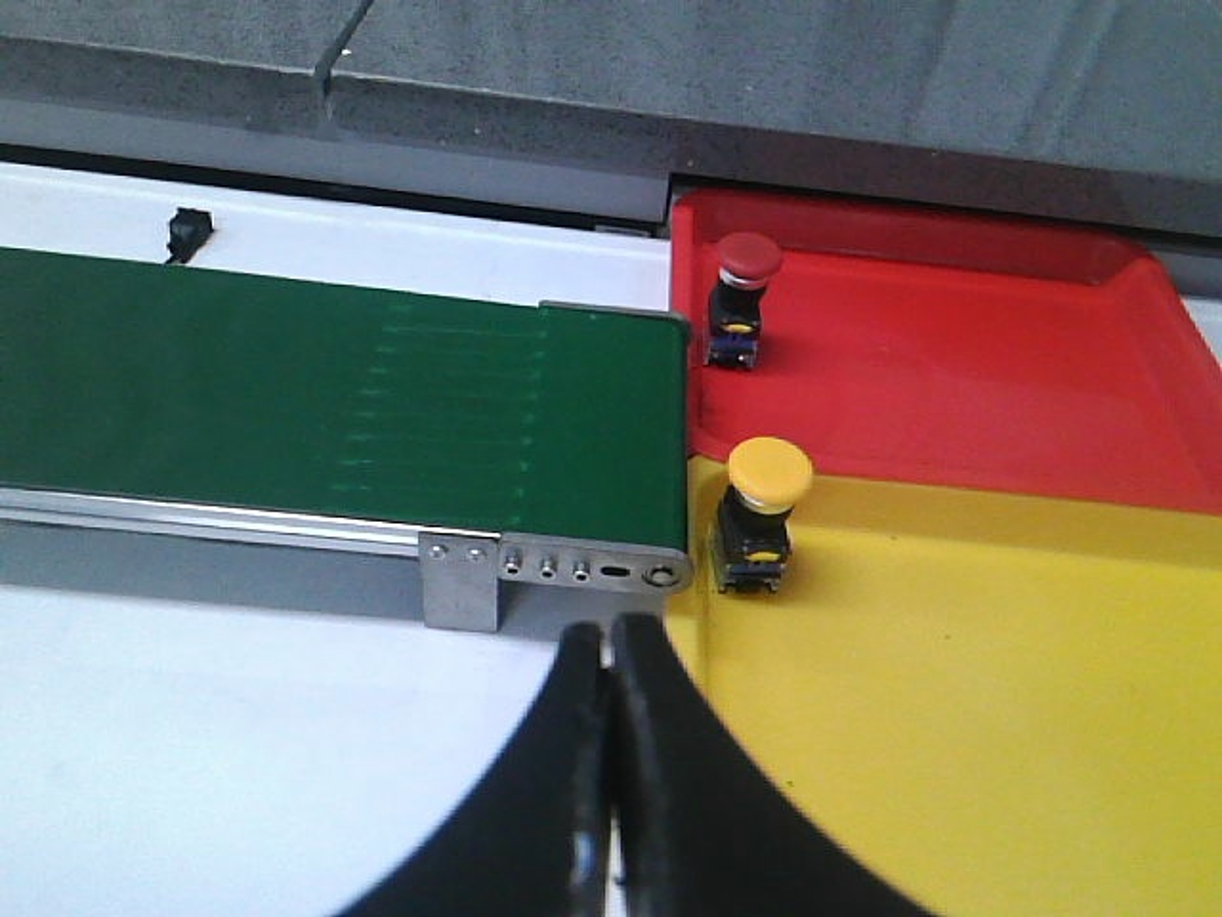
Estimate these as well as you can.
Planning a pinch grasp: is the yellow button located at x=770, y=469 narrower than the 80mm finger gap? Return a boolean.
true

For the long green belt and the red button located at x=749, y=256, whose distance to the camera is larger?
It's the red button.

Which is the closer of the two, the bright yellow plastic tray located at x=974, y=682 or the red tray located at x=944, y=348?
The bright yellow plastic tray is closer.

